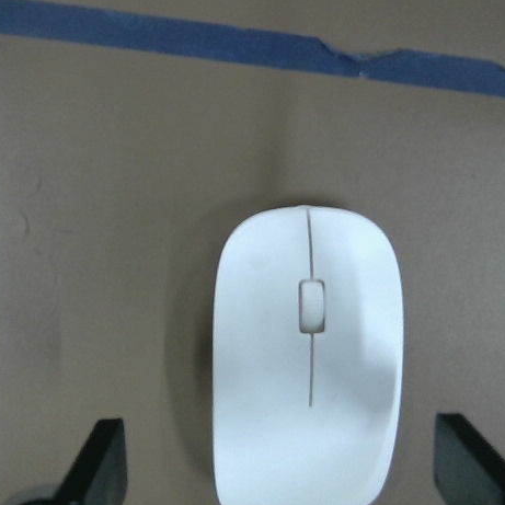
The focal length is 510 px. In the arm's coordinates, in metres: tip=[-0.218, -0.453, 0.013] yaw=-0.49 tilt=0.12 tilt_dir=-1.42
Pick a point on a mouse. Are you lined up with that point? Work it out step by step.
Mouse: at (308, 334)
Where the gripper would land: (276, 429)
Error right in the image ≈ 0.010 m
Error up in the image ≈ 0.032 m
Image right, in the arm's axes = (cos(yaw), sin(yaw)) = (cos(-0.49), sin(-0.49)) = (0.882, -0.471)
Image up, in the arm's axes = (-sin(yaw), cos(yaw)) = (0.471, 0.882)
Move = error right × image right + error up × image up = 0.010 × (0.882, -0.471) + 0.032 × (0.471, 0.882) = (0.024, 0.024) m
Target = tip + move = (-0.218, -0.453) + (0.024, 0.024) = (-0.194, -0.429) m
Length of the move = √(0.024² + 0.024²) = 0.034 m
Lined up (within 0.02 m)? 0.034 ≥ 0.02, so no
